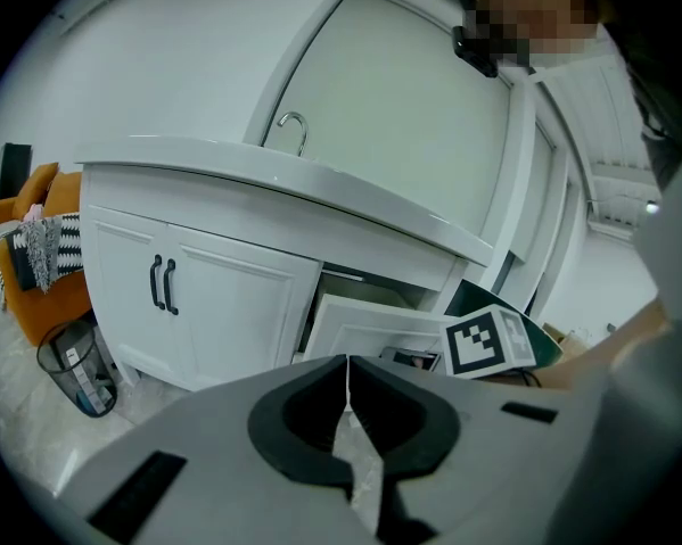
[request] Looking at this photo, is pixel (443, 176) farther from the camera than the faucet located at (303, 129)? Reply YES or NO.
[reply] YES
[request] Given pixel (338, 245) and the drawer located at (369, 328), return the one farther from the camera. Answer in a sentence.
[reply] Of pixel (338, 245) and the drawer located at (369, 328), the one farther from the camera is pixel (338, 245).
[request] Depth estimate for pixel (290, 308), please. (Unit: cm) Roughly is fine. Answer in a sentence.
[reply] The camera is separated from pixel (290, 308) by 33 cm.
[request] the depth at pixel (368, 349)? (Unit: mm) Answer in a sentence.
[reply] The distance from the camera to pixel (368, 349) is 263 mm.
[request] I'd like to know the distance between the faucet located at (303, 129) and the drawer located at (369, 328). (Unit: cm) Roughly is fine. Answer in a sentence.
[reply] In the real scene, the faucet located at (303, 129) and the drawer located at (369, 328) are separated by 67 cm, point to point.
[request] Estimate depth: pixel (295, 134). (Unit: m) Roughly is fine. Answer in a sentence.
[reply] From the viewpoint of this photo, pixel (295, 134) is 0.74 m away.
